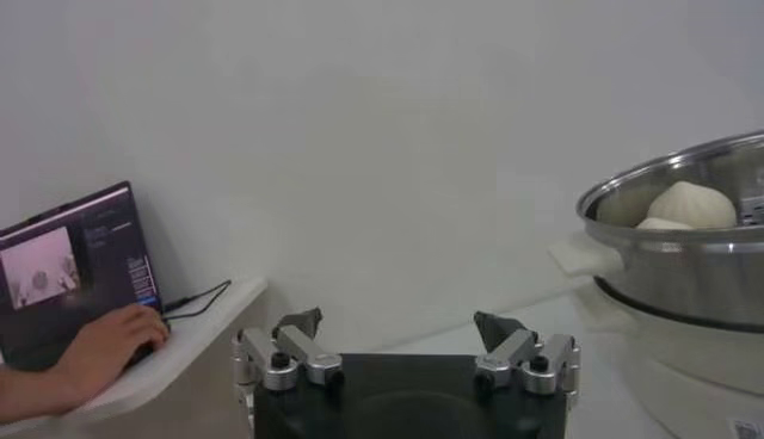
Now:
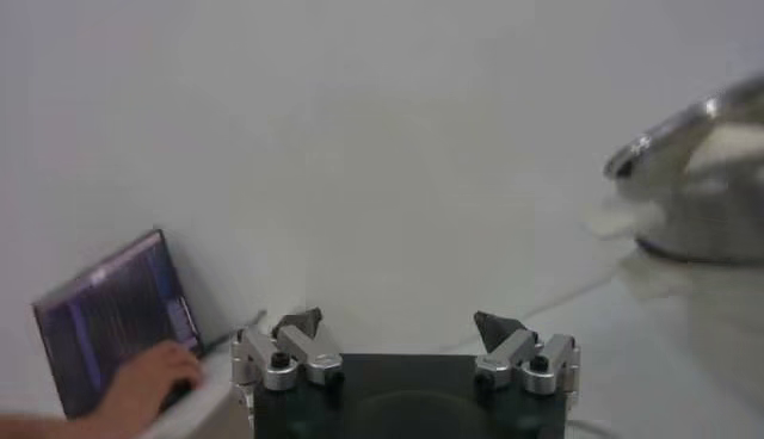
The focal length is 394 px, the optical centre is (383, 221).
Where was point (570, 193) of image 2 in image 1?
[539, 212]
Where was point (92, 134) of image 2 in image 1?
[63, 70]
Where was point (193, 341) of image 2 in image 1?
[152, 300]
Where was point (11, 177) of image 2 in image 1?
out of view
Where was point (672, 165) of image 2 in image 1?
[635, 209]
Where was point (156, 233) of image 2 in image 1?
[125, 185]
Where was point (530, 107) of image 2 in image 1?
[517, 125]
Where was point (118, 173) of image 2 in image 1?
[89, 117]
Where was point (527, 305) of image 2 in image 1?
[482, 309]
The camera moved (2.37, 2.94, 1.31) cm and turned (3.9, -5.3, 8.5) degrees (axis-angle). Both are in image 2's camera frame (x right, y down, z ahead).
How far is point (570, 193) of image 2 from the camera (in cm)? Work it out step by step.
In image 1: (539, 212)
Lens distortion: small
Corrected for the turn = (539, 212) rotated by (-3.9, 5.3, -8.5) degrees = (581, 212)
Shift in y = 212 - 193 = 19 px
Pixels from centre = 212 - 221 = -9 px
Depth = (focal length × move down - pixels from centre × move ahead) / shift = (394 × 2.94 - (-9) × 1.31) / 19 = (1158.36 - (-11.79)) / 19 = 1170.15 / 19 = 61.6 cm
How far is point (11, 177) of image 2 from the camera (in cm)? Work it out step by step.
In image 1: out of view, so can't triangulate
Depth ≈ 78.3 cm
